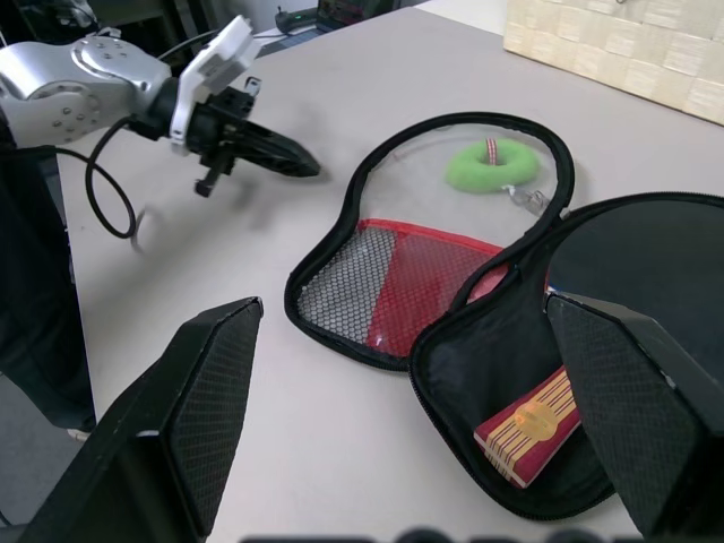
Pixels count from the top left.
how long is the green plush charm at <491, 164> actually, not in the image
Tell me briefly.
close to 7.4 centimetres
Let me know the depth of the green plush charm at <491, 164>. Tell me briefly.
37.4 centimetres.
